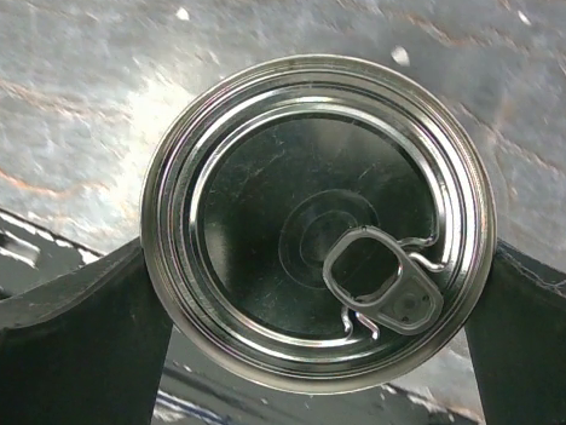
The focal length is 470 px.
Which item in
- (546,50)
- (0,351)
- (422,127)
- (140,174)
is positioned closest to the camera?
(0,351)

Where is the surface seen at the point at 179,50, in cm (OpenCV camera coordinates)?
(-4.6, -7.2, 21.1)

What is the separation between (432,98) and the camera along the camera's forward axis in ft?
0.355

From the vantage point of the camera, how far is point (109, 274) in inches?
4.12

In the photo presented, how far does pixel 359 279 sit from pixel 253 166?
3.8 centimetres

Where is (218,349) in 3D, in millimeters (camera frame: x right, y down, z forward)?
(-16, 34, 123)

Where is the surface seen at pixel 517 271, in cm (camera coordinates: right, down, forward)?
(5.1, 1.3, 9.9)

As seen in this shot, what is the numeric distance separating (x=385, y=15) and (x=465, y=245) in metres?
0.126

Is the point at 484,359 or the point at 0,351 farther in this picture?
the point at 484,359

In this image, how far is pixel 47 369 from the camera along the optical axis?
7.9 centimetres

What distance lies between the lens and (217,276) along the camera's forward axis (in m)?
0.122

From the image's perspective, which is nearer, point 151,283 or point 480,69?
point 151,283

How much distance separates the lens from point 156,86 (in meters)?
0.217

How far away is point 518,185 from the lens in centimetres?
21.3

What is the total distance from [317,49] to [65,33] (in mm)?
113

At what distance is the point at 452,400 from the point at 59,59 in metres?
0.258

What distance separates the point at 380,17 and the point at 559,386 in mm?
164

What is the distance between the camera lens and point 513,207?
8.50 inches

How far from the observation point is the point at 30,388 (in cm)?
7.5

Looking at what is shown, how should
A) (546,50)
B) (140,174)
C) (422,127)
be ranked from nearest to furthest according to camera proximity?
(422,127)
(546,50)
(140,174)

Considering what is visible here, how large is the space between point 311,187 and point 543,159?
0.482 ft

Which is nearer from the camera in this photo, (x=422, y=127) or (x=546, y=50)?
(x=422, y=127)

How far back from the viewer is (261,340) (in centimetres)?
12.3
